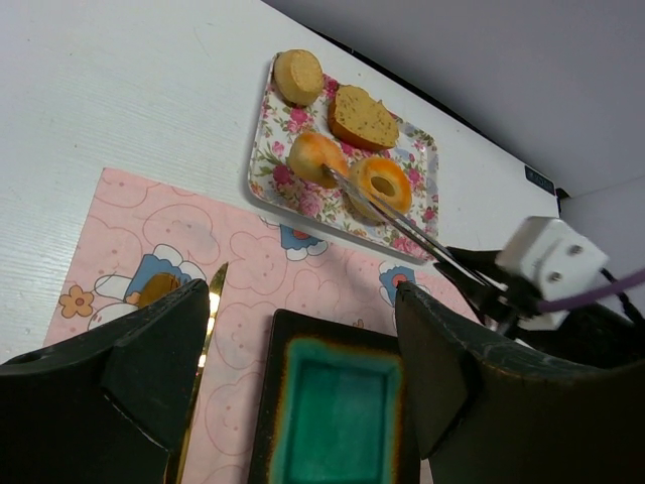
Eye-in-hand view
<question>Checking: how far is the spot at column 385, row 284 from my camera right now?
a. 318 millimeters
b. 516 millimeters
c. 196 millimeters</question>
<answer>b</answer>
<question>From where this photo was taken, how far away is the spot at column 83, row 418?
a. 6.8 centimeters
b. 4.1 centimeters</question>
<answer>a</answer>
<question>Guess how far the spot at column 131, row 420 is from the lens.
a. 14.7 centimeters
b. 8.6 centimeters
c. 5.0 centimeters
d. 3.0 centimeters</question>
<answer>b</answer>
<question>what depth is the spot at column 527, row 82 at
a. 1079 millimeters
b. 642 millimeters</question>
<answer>b</answer>
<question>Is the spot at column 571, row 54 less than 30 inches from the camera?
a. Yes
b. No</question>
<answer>a</answer>
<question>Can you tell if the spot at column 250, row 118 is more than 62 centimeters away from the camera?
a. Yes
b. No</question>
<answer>b</answer>
